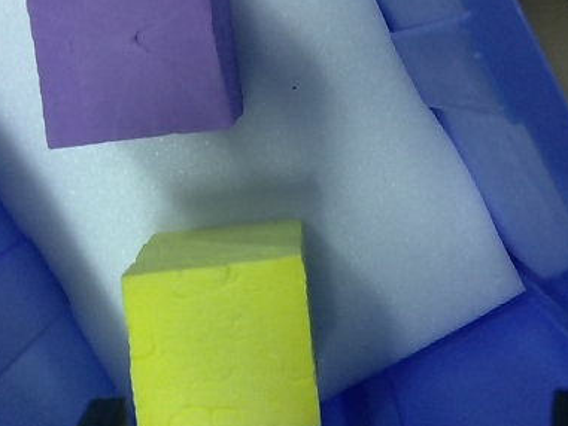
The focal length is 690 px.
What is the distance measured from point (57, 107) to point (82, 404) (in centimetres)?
11.8

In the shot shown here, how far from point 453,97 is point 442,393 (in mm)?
115

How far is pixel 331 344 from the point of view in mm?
288

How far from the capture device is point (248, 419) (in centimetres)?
23.1

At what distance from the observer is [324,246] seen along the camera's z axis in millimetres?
281

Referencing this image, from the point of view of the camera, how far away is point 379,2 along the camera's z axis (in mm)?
257

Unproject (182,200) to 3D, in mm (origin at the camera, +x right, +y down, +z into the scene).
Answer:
(-41, -5, 278)

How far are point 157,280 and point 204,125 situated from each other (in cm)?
5.3

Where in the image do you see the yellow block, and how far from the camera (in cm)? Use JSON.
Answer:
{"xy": [221, 332], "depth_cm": 22.6}

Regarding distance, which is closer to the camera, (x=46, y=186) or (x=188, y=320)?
(x=188, y=320)

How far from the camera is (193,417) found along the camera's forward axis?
0.232 meters

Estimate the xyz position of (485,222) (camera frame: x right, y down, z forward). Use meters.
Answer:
(0.081, 0.004, 0.278)

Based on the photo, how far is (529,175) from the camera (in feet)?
0.621

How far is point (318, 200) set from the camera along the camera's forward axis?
0.909 ft

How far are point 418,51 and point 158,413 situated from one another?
14.9cm

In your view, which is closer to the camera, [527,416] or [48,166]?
[527,416]

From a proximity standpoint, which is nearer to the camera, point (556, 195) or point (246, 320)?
point (556, 195)

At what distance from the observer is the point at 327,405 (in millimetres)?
296

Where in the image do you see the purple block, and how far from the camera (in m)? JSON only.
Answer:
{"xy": [130, 42], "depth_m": 0.206}
